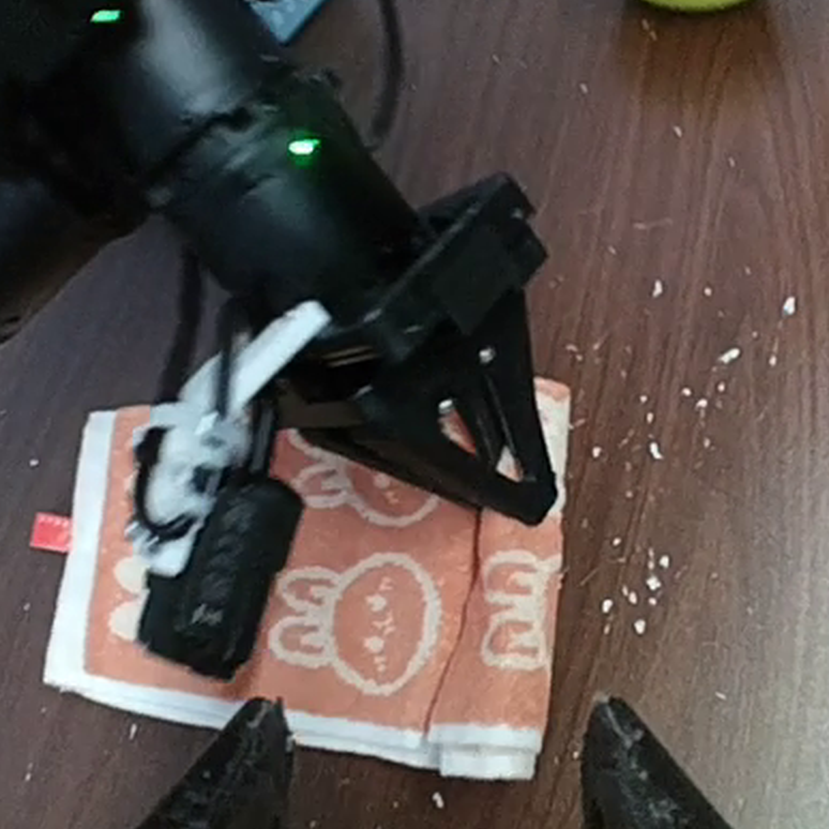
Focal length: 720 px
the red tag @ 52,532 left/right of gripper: left
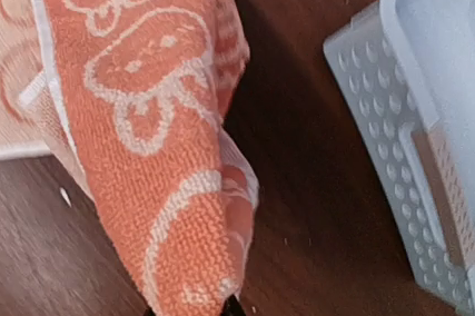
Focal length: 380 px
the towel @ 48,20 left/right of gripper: left
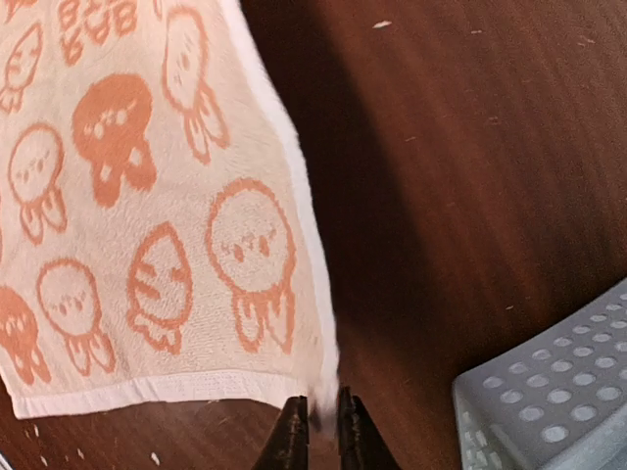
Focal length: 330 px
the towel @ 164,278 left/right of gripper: left
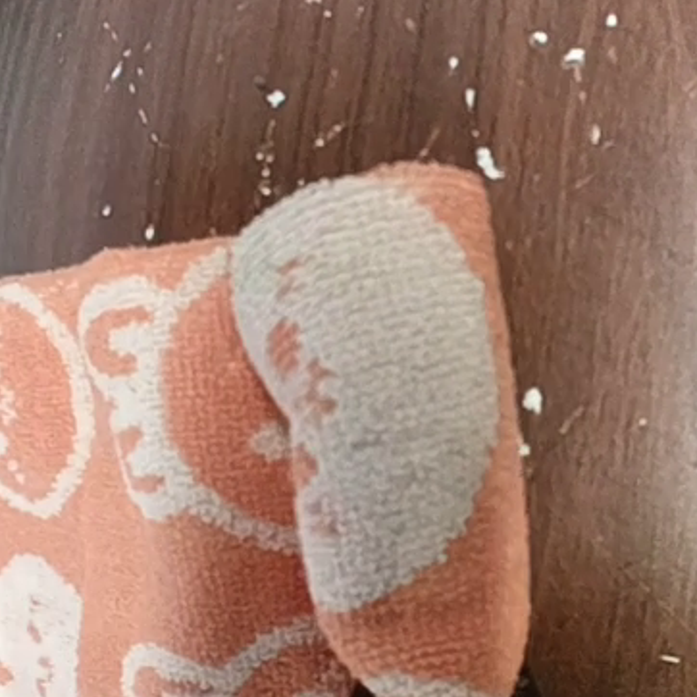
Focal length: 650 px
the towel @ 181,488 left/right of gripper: left
